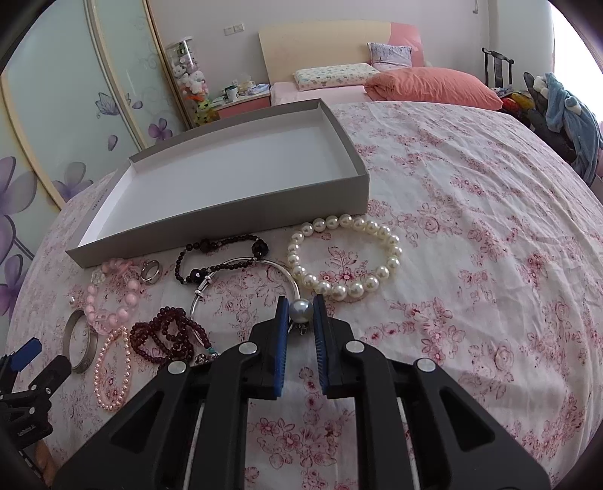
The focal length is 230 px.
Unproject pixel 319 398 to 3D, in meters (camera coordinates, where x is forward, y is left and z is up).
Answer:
(0.095, -0.009, -0.075)

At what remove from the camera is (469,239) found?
0.137 meters

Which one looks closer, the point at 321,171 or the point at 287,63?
the point at 321,171

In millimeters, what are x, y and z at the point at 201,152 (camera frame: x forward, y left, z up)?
(290, 141, 131)

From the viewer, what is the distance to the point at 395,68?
1.415m

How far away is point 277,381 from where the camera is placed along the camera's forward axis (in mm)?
64

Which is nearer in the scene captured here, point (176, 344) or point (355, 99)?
point (176, 344)

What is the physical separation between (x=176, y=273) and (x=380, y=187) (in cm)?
17.7

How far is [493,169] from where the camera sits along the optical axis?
182 millimetres

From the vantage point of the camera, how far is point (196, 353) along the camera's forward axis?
0.390ft

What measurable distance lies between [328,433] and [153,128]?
6.279 ft

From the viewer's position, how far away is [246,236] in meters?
0.167

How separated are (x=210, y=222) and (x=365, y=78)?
1.758 meters

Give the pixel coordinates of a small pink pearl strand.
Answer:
(113,369)

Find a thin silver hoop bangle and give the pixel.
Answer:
[245, 287]

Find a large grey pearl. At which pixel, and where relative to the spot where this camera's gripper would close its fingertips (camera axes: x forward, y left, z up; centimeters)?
(300,310), offset (-1.4, 0.1, 0.3)

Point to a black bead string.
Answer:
[222, 253]

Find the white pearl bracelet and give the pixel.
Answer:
(343, 256)

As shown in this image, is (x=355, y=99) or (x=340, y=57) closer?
(x=355, y=99)

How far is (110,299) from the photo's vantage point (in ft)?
0.505

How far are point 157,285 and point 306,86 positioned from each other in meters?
1.692

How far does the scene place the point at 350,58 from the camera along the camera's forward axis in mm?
1518
